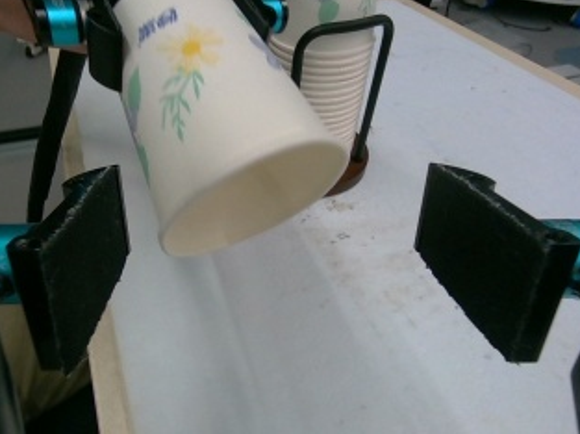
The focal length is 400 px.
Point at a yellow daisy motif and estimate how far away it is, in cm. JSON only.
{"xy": [188, 49], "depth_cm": 11.9}
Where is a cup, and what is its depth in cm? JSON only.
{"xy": [245, 158], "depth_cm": 10.5}
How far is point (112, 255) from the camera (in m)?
0.10
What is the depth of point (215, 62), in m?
0.12
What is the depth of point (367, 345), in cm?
22.8
